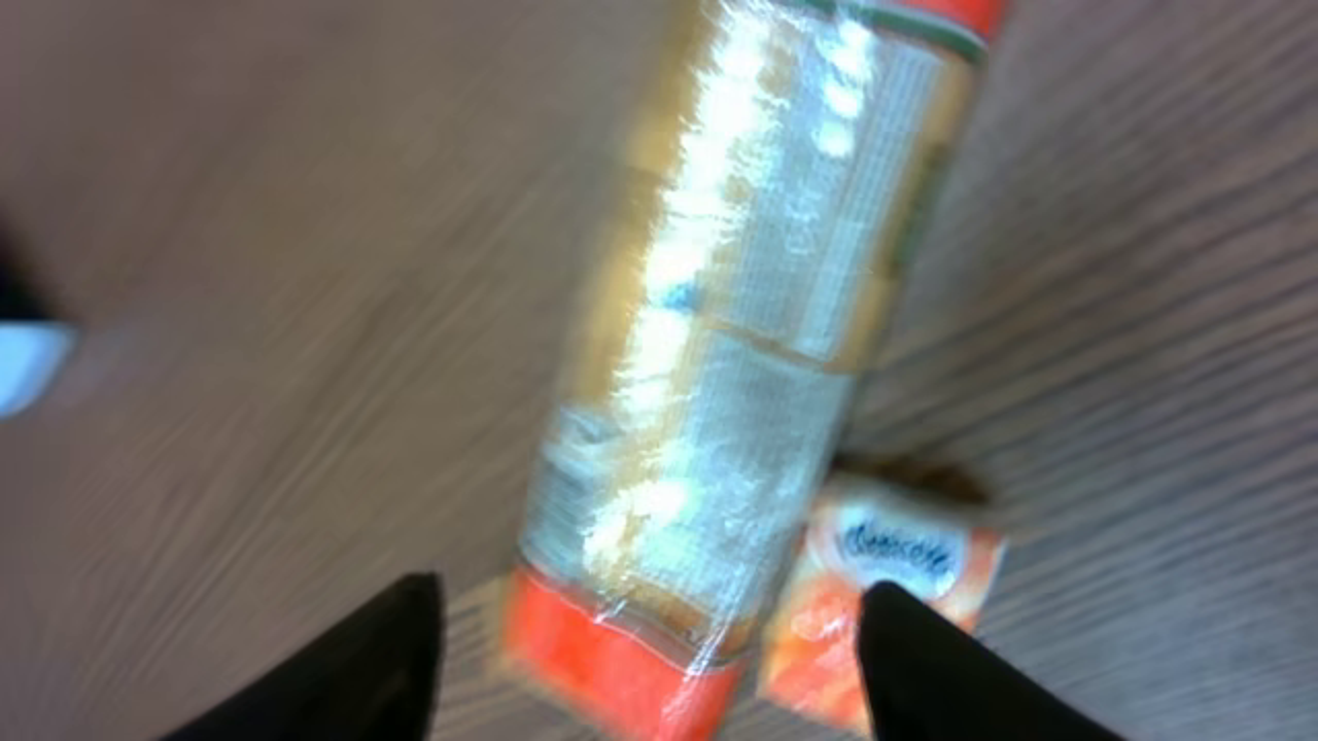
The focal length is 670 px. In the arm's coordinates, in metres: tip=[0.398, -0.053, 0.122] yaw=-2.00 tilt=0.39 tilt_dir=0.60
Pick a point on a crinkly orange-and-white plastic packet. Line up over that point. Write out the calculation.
Crinkly orange-and-white plastic packet: at (880, 538)
Where the gripper would land: (772, 417)
Gap right in the image ~ 0.031 m
Gap up in the image ~ -0.033 m
Image right, in the arm's axes = (cos(yaw), sin(yaw)) = (cos(-2.00), sin(-2.00)) = (-0.416, -0.909)
Image up, in the arm's axes = (-sin(yaw), cos(yaw)) = (0.909, -0.416)
Move = gap right * image right + gap up * image up = 0.031 * (-0.416, -0.909) + (-0.033) * (0.909, -0.416) = (-0.043, -0.014) m
Target = tip + move = (0.398, -0.053) + (-0.043, -0.014) = (0.355, -0.067) m
Distance to move = sqrt((-0.043)**2 + (-0.014)**2) = 0.045 m
Lined up before the move (within 0.02 m)? 0.045 >= 0.02, so no
